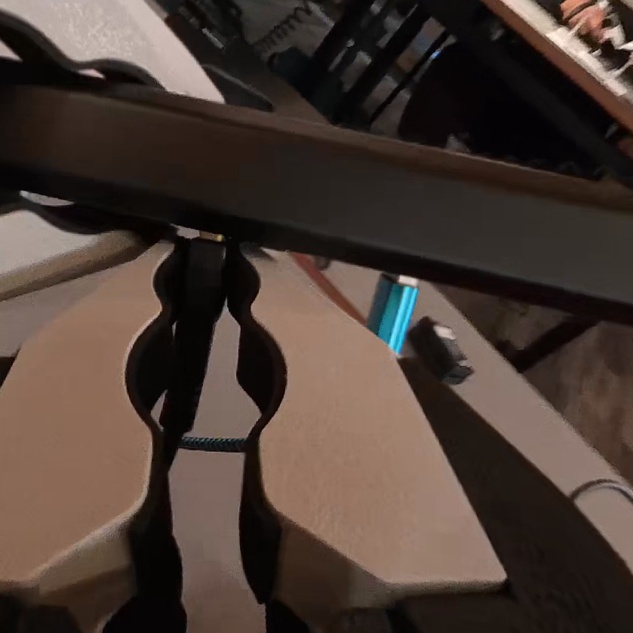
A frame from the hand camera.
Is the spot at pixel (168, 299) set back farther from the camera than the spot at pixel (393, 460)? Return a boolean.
true

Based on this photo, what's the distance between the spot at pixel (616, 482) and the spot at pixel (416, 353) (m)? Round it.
0.25 meters

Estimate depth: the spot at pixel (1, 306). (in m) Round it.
0.33 meters

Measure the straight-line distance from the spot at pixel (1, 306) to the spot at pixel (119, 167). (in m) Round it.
0.26 meters

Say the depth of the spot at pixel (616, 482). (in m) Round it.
0.67 meters

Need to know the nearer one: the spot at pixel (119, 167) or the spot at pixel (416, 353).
the spot at pixel (119, 167)

